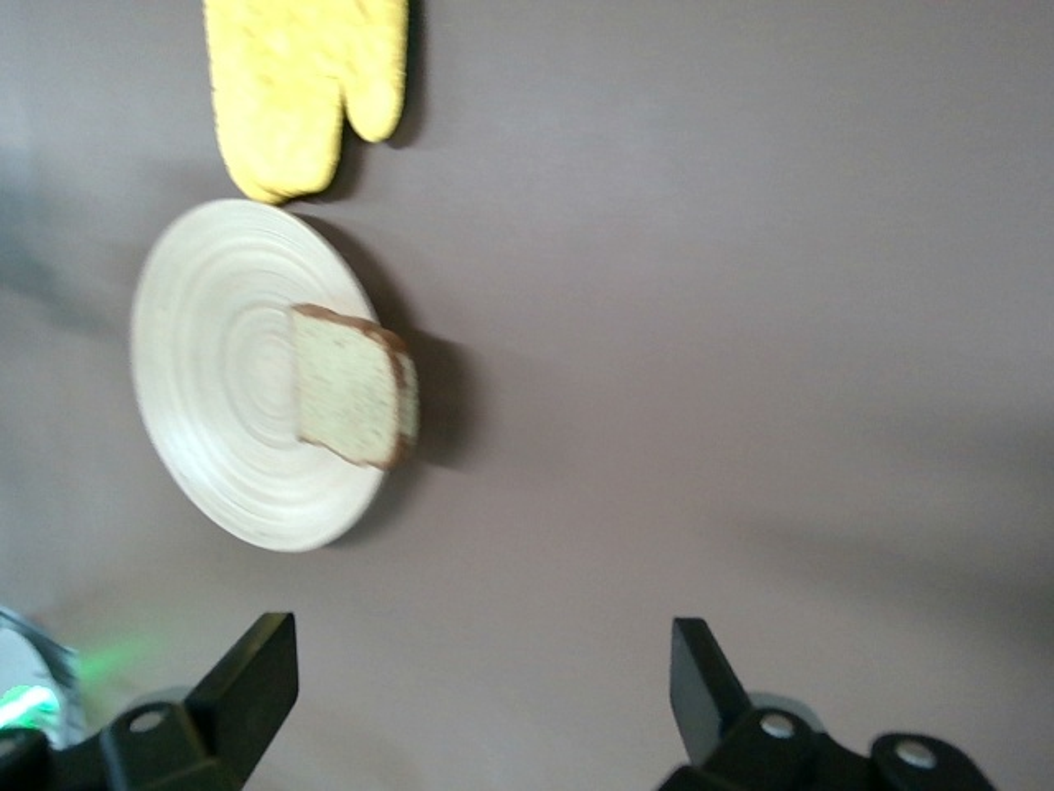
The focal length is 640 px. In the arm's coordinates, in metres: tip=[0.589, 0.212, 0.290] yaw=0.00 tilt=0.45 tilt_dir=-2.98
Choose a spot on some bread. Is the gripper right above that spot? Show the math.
Bread: pixel (356, 378)
Going straight down, the gripper lands at: (697, 412)
Offset right in the picture ≈ -0.245 m
Offset up in the picture ≈ 0.016 m
Picture right, in the arm's axes = (cos(yaw), sin(yaw)) = (cos(0.00), sin(0.00)) = (1.000, 0.000)
Picture up, in the arm's axes = (-sin(yaw), cos(yaw)) = (0.000, 1.000)
Move = offset right * picture right + offset up * picture up = -0.245 * (1.000, 0.000) + 0.016 * (0.000, 1.000) = (-0.245, 0.016) m
New position = tip + move = (0.589, 0.212) + (-0.245, 0.016) = (0.344, 0.228) m
Length of the move = sqrt((-0.245)^2 + 0.016^2) = 0.246 m
Lined up (within 0.02 m)? 0.246 >= 0.02, so no
